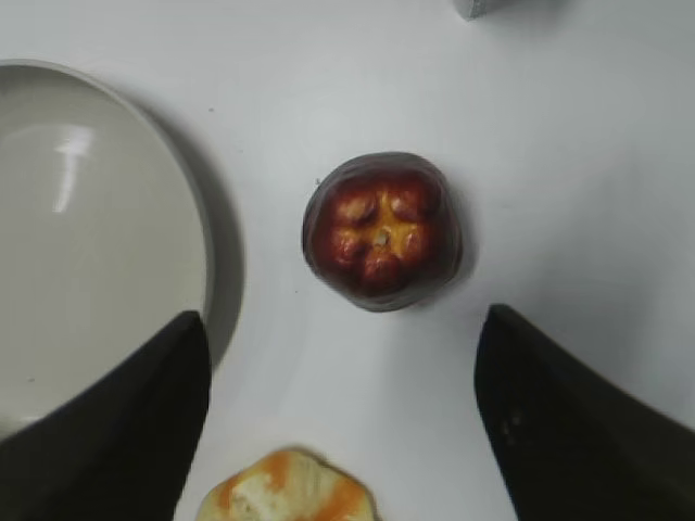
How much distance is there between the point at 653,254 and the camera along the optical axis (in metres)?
0.237

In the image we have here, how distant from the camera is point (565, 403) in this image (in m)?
0.083

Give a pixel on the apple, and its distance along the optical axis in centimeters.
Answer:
[380,230], 19.4 centimeters

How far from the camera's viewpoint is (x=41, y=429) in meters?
0.074

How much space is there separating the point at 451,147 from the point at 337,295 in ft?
0.301

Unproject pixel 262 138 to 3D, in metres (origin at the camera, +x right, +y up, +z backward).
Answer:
(-0.044, 0.052, -0.268)

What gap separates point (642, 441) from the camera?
72 millimetres

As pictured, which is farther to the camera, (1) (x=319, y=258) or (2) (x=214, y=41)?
(2) (x=214, y=41)

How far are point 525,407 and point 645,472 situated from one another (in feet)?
0.112

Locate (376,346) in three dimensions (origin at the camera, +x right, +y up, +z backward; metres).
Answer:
(0.013, -0.053, -0.267)

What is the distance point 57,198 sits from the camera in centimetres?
28.1

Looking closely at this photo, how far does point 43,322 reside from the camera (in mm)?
291

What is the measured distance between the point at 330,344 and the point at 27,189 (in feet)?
0.590

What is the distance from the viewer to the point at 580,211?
0.241m

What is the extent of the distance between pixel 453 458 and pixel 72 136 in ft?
0.828

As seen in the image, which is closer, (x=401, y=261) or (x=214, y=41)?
(x=401, y=261)

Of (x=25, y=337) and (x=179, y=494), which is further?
(x=25, y=337)

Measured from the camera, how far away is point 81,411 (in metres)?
0.078
